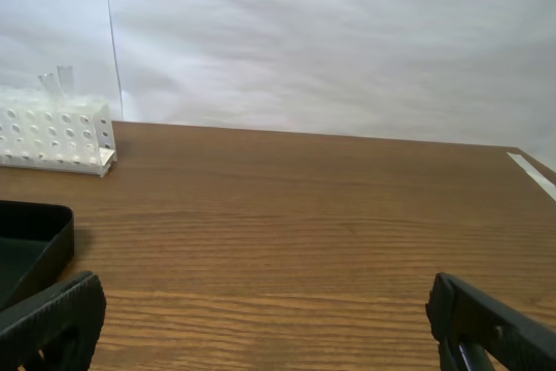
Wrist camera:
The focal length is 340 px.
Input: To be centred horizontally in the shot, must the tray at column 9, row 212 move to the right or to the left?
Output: Right.
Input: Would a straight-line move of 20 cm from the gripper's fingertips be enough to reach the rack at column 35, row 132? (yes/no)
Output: No.
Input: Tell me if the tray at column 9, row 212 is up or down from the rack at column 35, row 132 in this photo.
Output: Down.
